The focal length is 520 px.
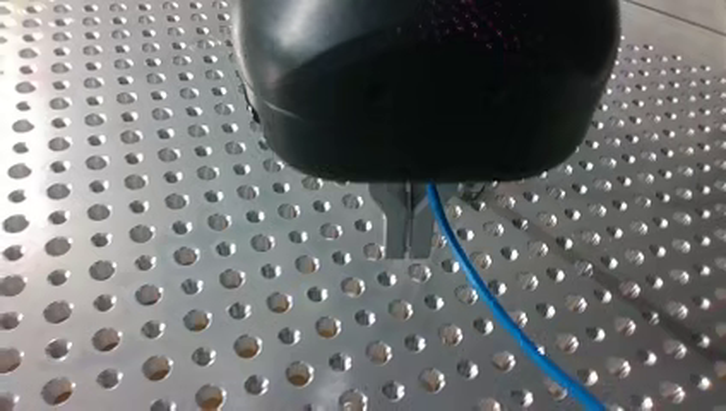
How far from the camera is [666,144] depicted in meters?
0.291

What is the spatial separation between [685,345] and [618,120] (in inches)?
5.71

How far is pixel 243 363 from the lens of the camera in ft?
0.565

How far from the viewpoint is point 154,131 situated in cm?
23.7

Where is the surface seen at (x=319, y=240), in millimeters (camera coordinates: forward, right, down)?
(210, -20, 8)

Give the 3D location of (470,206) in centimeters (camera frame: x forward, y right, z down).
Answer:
(23.6, 4.6, -0.7)

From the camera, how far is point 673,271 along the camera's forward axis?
229 millimetres

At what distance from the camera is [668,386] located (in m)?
0.191

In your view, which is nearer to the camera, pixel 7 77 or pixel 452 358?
pixel 452 358

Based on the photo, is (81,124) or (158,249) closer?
(158,249)

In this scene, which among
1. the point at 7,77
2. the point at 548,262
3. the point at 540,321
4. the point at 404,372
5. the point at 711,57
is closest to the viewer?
the point at 404,372

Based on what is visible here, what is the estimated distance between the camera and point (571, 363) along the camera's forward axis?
191 millimetres

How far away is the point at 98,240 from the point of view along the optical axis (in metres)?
0.195

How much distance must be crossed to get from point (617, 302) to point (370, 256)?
0.102 m

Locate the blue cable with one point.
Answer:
(492, 309)

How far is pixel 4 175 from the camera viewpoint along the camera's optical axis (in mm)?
207

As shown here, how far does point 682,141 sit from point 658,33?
0.434 ft

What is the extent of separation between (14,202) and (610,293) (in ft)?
0.784
